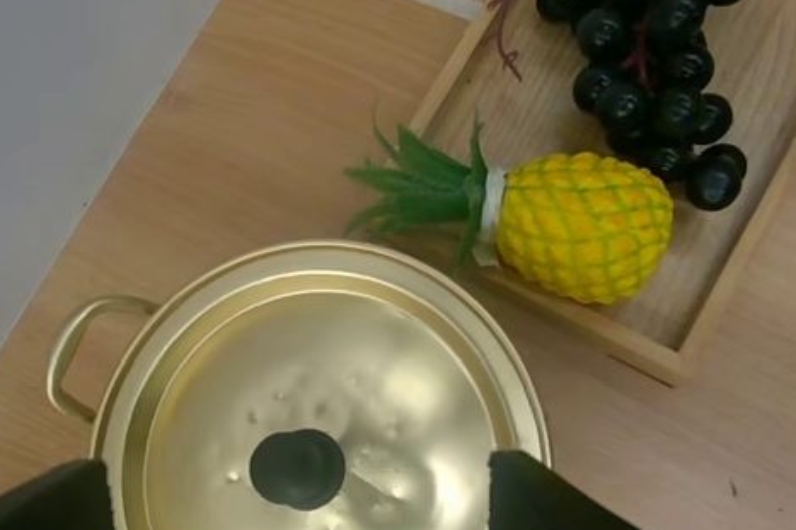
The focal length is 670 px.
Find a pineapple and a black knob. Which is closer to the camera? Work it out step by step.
Pineapple: pixel (578, 227), depth ~ 24.5 cm
Black knob: pixel (299, 467), depth ~ 21.3 cm
Comparison: 21.3 < 24.5
Closer: black knob
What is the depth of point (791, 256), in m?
0.292
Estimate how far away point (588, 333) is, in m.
0.284
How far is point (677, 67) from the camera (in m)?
0.263
